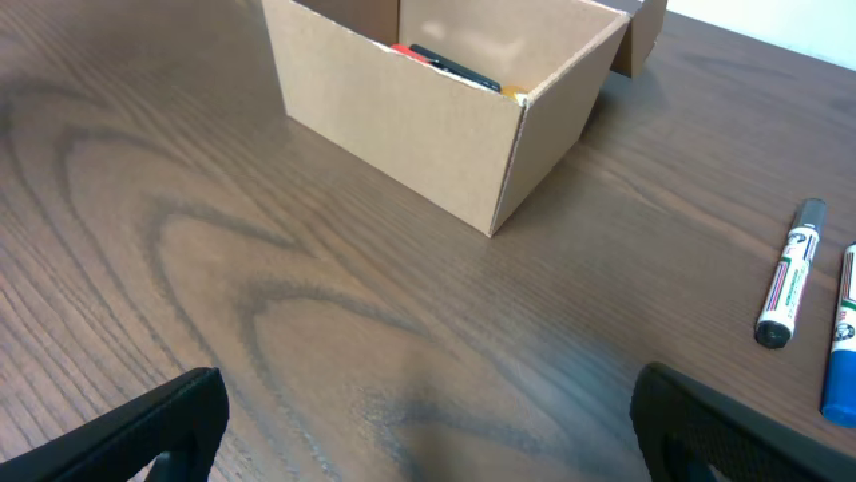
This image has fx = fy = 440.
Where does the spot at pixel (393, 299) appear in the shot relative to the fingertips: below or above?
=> In the shot, the spot at pixel (393, 299) is above the fingertips.
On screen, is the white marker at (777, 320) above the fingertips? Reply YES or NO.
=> YES.
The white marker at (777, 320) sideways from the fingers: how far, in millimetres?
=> My estimate is 193 millimetres to the right.
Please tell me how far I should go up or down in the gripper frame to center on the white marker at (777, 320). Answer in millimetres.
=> Shift 67 millimetres down.
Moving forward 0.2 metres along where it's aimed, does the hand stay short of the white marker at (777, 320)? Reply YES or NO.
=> NO
